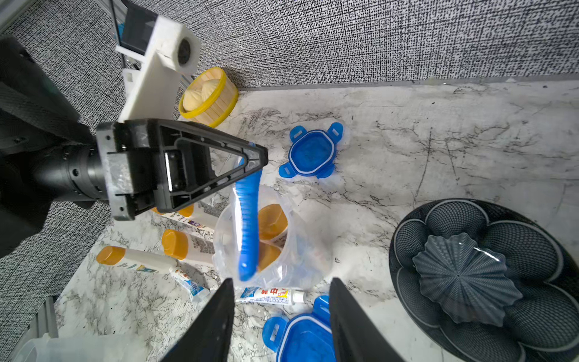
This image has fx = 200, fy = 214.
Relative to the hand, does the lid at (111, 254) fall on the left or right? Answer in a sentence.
I'd say left.

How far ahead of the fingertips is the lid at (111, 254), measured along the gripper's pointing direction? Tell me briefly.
Around 0.159m to go.

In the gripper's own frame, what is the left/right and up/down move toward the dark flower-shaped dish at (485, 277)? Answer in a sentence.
To center the dark flower-shaped dish at (485, 277) on the tool axis, the gripper moves 0.184m to the right and 0.071m down.

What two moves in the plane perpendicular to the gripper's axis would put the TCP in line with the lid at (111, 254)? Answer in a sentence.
To center the lid at (111, 254) on the tool axis, the gripper moves 0.260m to the left and 0.149m down.

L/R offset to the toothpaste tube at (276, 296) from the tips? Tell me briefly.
Looks like 0.009m to the left.

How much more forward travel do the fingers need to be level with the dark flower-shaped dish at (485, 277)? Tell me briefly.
Roughly 0.065m ahead of the tips.

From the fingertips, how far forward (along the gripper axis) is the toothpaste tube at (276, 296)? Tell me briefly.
0.111m forward.

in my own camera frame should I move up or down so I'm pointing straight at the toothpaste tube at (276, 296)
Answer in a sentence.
Head down to aim at the toothpaste tube at (276, 296).

